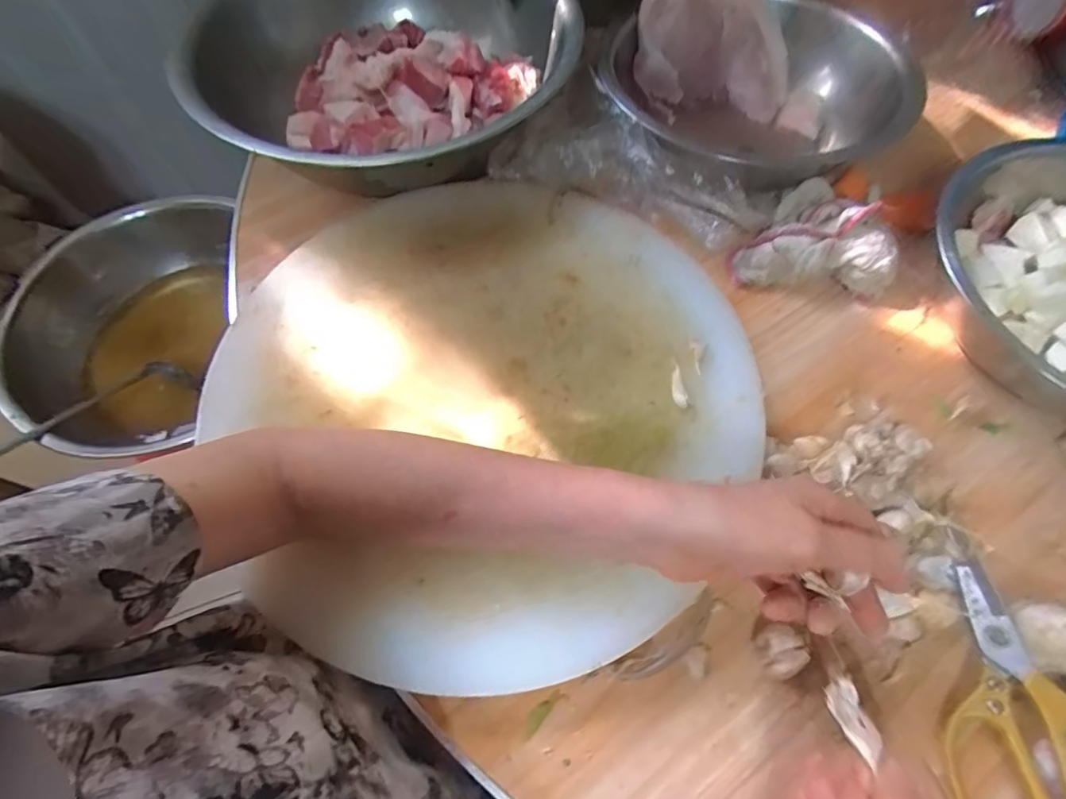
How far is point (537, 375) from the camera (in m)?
0.396
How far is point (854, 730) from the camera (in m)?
0.261
